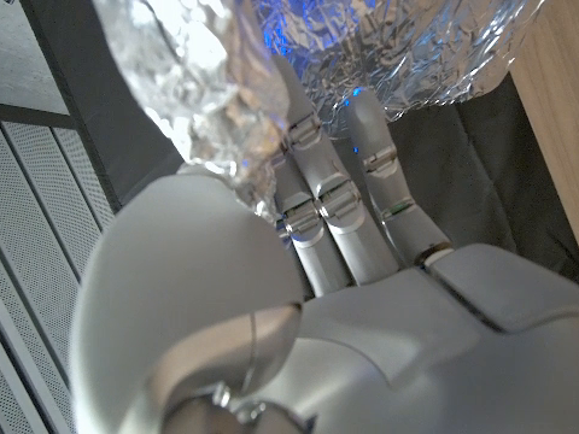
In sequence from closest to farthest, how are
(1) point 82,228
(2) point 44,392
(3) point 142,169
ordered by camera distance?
1. (3) point 142,169
2. (2) point 44,392
3. (1) point 82,228

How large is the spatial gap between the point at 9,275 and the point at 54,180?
45.8 cm

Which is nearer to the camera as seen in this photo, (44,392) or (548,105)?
(548,105)

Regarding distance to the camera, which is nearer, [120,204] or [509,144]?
[509,144]

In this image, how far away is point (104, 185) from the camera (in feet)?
2.302

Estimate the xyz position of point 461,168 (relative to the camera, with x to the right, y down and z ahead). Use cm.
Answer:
(30.8, -8.0, 47.4)

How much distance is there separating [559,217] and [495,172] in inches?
4.68

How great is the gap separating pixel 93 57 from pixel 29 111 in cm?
92.6

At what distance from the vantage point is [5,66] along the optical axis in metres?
1.040

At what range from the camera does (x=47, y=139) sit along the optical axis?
1285mm

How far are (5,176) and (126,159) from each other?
31.21 inches

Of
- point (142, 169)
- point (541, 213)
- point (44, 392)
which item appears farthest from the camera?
point (44, 392)

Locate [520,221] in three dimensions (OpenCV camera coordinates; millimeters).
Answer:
(400, 7, 453)

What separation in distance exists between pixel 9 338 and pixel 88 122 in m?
0.707

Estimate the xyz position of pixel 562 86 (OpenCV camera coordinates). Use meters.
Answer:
(0.346, -0.152, 0.333)

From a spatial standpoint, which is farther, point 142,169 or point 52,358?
point 52,358

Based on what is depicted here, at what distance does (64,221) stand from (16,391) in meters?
0.616

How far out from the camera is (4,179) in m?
1.058

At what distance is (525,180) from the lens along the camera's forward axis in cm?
45.0

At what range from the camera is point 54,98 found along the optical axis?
4.229ft

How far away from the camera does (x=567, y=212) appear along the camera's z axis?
0.413 metres

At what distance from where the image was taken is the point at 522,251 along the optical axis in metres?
0.453

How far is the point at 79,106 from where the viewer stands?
704mm
